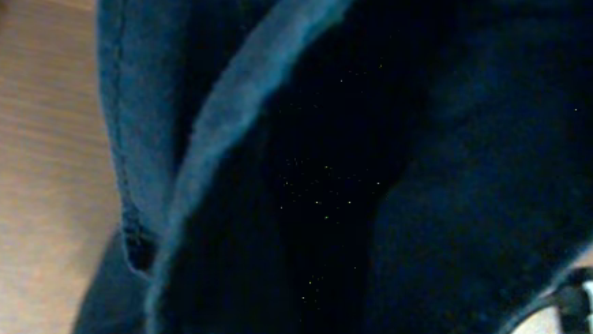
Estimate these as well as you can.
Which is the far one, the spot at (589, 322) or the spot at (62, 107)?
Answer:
For the spot at (589, 322) versus the spot at (62, 107), the deeper object is the spot at (62, 107).
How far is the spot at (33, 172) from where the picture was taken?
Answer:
From where the picture was taken, the spot at (33, 172) is about 288 mm away.
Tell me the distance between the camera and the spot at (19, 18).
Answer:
Along the camera's viewing axis, the spot at (19, 18) is 280 mm out.
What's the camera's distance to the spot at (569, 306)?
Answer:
Measured from the camera, the spot at (569, 306) is 251 mm away.
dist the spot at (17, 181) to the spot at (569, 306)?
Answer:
The real-world distance between the spot at (17, 181) and the spot at (569, 306) is approximately 344 mm.
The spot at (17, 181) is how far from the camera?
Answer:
The spot at (17, 181) is at a depth of 287 mm.
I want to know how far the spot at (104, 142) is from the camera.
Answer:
From where the picture was taken, the spot at (104, 142) is about 295 mm away.
